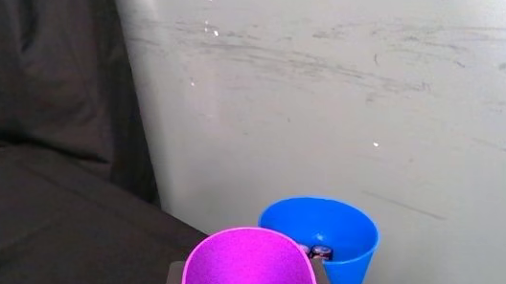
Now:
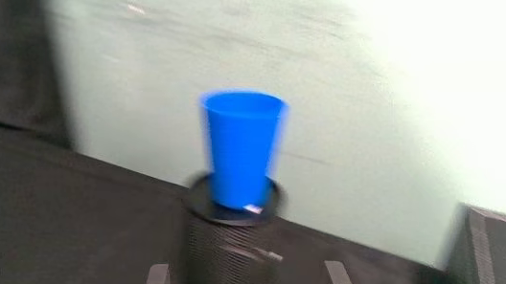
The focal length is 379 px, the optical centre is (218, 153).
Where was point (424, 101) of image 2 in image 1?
out of view
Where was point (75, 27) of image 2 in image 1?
[158, 51]
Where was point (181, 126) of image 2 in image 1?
[265, 158]
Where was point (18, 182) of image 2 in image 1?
[84, 238]
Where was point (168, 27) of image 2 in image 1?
[249, 51]
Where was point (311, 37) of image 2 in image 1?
[424, 65]
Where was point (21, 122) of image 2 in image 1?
[104, 153]
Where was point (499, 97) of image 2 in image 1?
out of view
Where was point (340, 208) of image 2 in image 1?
[459, 274]
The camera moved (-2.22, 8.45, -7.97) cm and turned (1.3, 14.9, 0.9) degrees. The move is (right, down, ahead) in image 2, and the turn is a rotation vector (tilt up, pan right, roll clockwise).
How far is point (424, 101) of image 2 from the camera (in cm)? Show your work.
Same point in image 1: out of view, so can't triangulate
Depth ≈ 56.2 cm
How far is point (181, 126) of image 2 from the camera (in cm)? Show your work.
Same point in image 1: (265, 158)
Lens distortion: small
Corrected for the turn = (265, 158) rotated by (-1.3, -14.9, -0.9) degrees = (166, 167)
Parallax in y = 167 - 126 = 41 px
Pixels from centre = 167 - 153 = 14 px
Depth = (focal length * move down - pixels from centre * move ahead) / parallax = (379 * 8.45 - 14 * (-7.97)) / 41 = (3202.55 - (-111.58)) / 41 = 3314.13 / 41 = 80.8 cm
